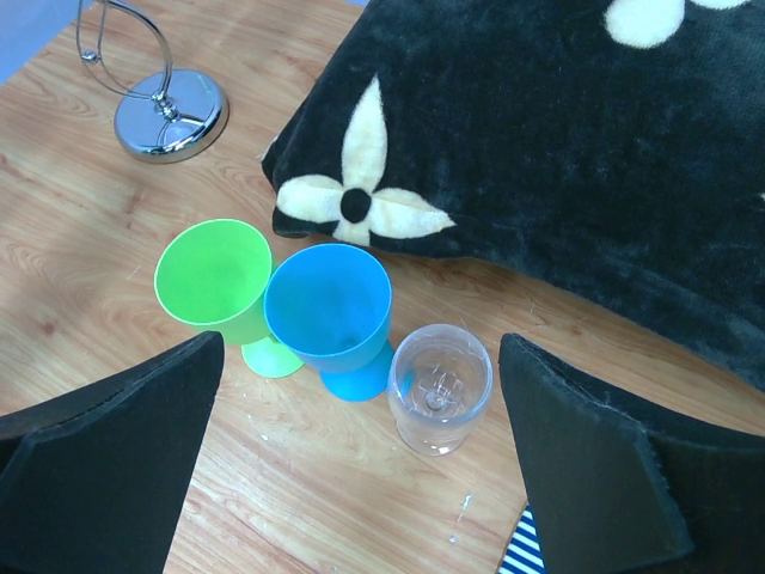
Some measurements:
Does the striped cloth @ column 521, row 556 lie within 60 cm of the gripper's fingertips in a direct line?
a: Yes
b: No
a
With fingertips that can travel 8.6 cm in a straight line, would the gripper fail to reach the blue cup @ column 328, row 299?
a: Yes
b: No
a
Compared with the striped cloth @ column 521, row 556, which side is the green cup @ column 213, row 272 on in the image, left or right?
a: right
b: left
b
